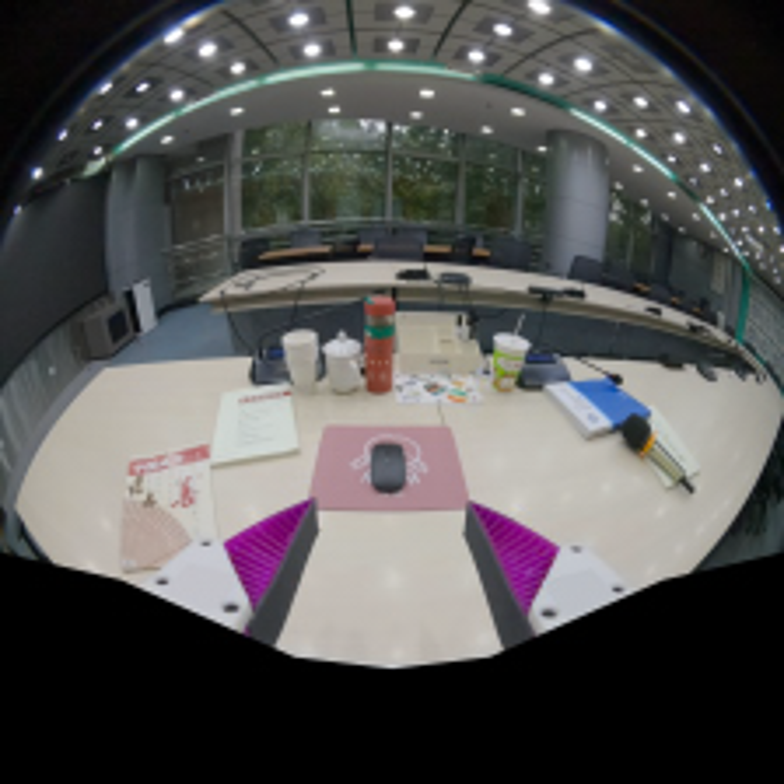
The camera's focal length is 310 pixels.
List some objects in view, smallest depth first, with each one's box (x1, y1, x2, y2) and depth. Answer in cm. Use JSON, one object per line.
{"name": "black computer mouse", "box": [371, 444, 406, 494], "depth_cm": 52.4}
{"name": "pink mouse pad", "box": [312, 427, 469, 511], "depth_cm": 53.4}
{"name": "white paper booklet", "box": [210, 385, 298, 466], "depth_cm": 60.8}
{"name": "red bottle", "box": [364, 294, 396, 392], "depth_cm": 63.7}
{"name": "white cup", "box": [284, 329, 318, 392], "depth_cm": 64.6}
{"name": "blue book", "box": [546, 378, 651, 438], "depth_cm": 66.3}
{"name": "white teapot", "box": [322, 329, 360, 392], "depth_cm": 66.9}
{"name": "green and white drink cup", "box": [494, 332, 532, 392], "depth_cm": 67.7}
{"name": "sticker sheet", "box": [396, 374, 483, 406], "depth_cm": 75.3}

